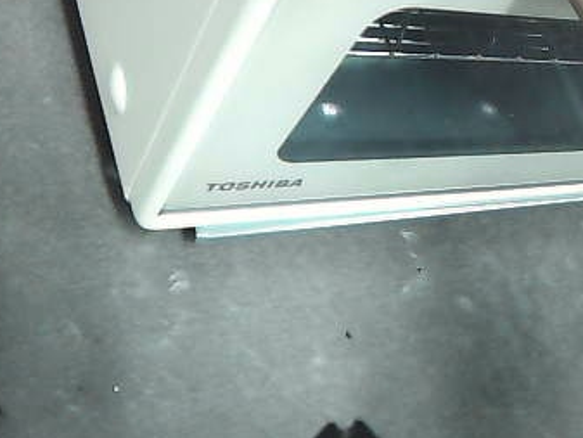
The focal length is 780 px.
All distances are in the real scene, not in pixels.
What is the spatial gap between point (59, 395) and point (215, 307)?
0.073 m

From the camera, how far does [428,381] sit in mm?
360

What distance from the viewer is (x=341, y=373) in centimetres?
34.5

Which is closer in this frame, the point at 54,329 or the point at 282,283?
the point at 54,329

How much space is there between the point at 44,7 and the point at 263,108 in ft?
0.554

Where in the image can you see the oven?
[473,28]

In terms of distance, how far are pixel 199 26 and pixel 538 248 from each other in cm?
26.5

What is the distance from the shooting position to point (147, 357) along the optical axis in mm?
316

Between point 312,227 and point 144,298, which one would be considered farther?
point 312,227

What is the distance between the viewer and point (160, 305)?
0.328 m

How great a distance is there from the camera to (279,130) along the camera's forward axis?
274 millimetres

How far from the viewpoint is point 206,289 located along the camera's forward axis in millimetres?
340

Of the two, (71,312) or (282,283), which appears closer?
(71,312)

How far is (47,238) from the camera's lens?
0.323 m

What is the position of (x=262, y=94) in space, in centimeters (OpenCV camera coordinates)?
(-0.9, -3.9, 24.9)

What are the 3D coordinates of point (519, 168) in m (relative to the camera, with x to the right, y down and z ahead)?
(0.109, -0.024, 0.370)

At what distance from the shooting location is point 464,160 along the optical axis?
34.4cm

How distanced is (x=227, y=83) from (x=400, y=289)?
17.4 cm
